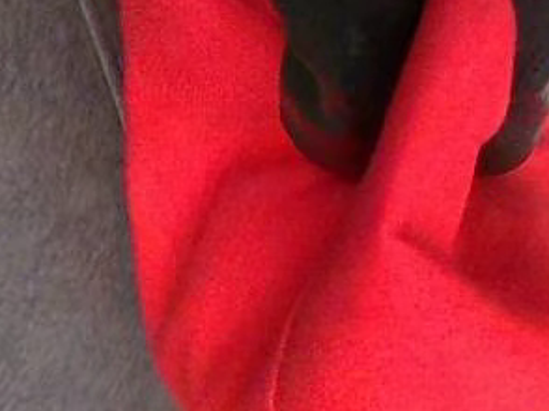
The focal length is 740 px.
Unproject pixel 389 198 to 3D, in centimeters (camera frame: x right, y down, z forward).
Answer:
(1.0, -0.1, 6.5)

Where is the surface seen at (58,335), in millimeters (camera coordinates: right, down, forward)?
(-45, 28, 168)

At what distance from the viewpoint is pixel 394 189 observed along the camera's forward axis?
0.064m

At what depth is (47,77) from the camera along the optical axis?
6.33 inches

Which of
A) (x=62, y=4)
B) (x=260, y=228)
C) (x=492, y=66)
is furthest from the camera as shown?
(x=62, y=4)

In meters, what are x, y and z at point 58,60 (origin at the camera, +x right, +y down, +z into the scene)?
(-0.044, -0.030, 0.163)

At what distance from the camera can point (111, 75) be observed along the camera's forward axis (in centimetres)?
17.0

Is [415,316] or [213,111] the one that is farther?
[213,111]

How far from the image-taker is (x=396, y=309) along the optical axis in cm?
6.7

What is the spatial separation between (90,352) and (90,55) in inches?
2.58

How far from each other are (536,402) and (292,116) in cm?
4.2

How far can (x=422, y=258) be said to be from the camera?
69 mm

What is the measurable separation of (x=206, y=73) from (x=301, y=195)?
2.3 cm

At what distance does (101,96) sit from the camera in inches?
6.72

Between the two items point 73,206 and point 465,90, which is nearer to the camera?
point 465,90

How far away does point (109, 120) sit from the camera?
0.566 feet

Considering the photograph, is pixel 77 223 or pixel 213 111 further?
pixel 77 223

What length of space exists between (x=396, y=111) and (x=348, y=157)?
0.024 m

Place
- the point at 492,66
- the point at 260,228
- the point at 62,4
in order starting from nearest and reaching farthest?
the point at 492,66 < the point at 260,228 < the point at 62,4

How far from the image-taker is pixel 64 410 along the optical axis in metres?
0.172

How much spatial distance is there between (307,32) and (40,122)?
0.109 meters

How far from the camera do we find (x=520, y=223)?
0.286 ft
